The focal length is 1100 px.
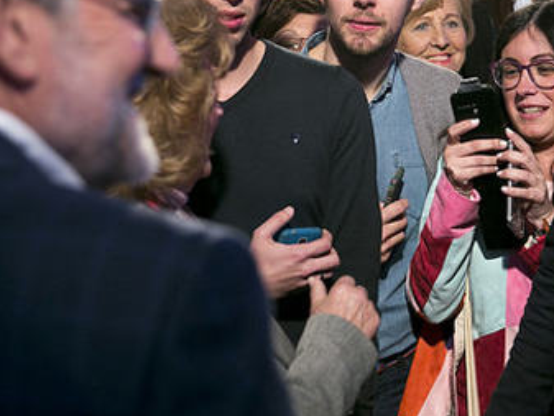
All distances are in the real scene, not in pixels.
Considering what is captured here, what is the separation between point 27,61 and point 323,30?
8.45ft

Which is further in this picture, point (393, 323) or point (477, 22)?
point (477, 22)

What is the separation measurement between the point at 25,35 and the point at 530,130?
2102 millimetres

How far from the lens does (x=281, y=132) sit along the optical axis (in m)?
2.48

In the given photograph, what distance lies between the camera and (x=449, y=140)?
2839 mm

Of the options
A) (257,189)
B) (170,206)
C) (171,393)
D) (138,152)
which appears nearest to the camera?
(171,393)

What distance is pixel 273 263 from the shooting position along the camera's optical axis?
2229mm

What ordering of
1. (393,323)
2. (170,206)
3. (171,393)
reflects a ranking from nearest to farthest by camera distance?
1. (171,393)
2. (170,206)
3. (393,323)

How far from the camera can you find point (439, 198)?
2751 millimetres

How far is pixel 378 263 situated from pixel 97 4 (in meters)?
1.53

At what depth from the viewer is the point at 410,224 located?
9.67 ft

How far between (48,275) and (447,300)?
1.87 meters

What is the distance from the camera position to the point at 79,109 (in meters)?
1.12

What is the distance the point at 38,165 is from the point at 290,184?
1.40 metres

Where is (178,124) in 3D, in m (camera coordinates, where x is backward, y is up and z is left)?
(-1.94, 0.15, 0.17)

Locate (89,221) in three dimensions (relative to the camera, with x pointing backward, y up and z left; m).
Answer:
(-1.03, -0.01, 0.17)

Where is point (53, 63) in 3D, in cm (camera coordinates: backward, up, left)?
(-109, 14, 22)

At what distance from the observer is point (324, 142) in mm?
2500

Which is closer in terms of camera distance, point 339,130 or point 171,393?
point 171,393

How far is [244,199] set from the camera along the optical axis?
96.6 inches

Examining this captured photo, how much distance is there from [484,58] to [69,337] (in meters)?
3.29

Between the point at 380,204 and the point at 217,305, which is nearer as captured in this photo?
the point at 217,305

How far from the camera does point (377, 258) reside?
2.53m
